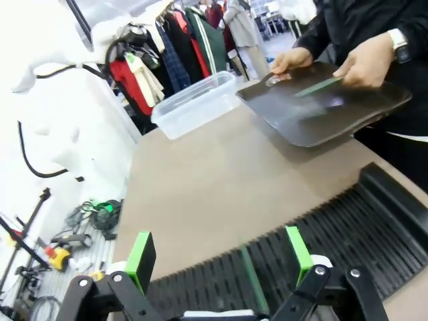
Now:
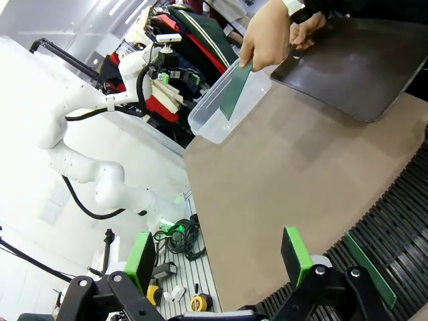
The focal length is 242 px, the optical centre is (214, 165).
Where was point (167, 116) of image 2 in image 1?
[143, 106]
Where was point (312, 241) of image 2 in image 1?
[213, 244]
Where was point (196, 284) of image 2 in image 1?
[103, 262]
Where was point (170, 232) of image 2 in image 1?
[98, 207]
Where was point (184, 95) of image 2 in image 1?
[166, 93]
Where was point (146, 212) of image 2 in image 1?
[83, 179]
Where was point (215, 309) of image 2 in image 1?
hidden
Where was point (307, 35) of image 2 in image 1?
[288, 69]
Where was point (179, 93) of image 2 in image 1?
[162, 91]
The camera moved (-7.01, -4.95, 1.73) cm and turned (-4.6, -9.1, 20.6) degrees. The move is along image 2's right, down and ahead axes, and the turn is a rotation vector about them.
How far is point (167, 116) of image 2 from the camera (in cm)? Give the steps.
Same point in image 1: (143, 106)
Lens distortion: small
Corrected for the turn = (143, 106) rotated by (4.6, 9.1, -20.6) degrees = (162, 110)
Shift in y = 110 − 116 = -6 px, too small to triangulate
Depth ≈ 219.4 cm
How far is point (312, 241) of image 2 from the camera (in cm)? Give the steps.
Same point in image 1: (213, 244)
Lens distortion: too large to triangulate
Depth ≈ 39.4 cm
